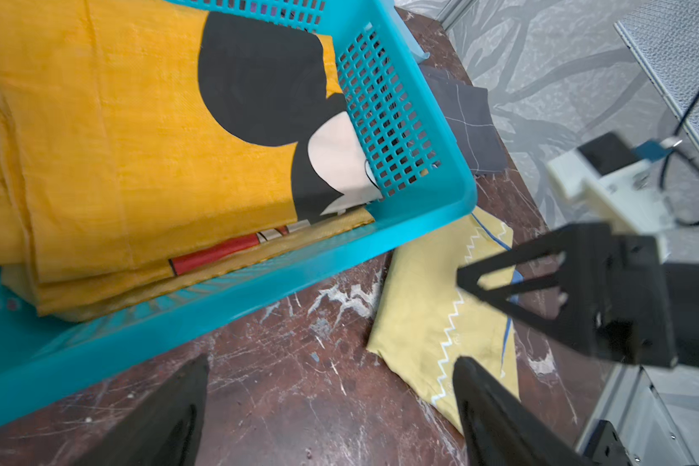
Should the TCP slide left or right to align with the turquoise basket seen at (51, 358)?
Left
